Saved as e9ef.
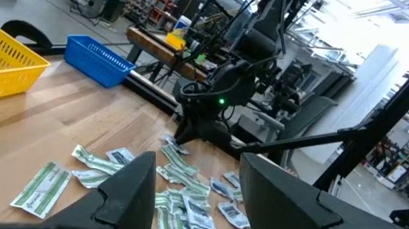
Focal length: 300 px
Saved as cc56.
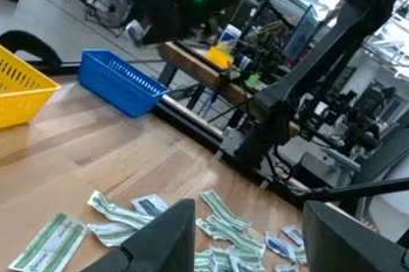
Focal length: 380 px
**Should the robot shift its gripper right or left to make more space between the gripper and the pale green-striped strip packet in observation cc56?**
right

